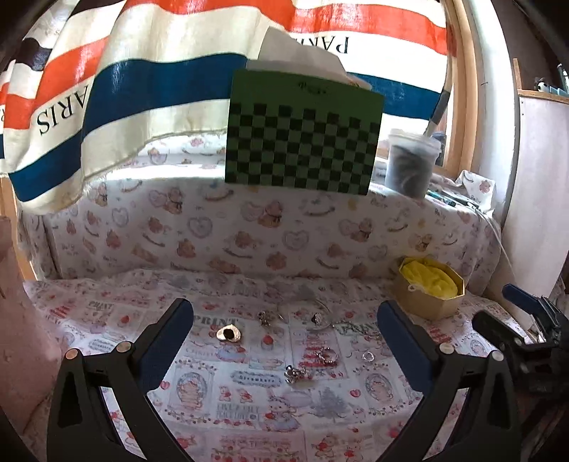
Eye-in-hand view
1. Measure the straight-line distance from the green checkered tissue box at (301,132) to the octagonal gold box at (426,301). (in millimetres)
269 mm.
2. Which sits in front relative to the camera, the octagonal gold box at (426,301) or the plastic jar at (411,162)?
The octagonal gold box.
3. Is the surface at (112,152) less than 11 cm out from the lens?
No.
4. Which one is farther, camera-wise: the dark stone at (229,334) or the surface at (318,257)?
The surface at (318,257).
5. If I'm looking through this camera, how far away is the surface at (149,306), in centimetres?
22.6 cm.
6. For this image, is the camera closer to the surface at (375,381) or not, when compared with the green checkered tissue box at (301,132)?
Yes.
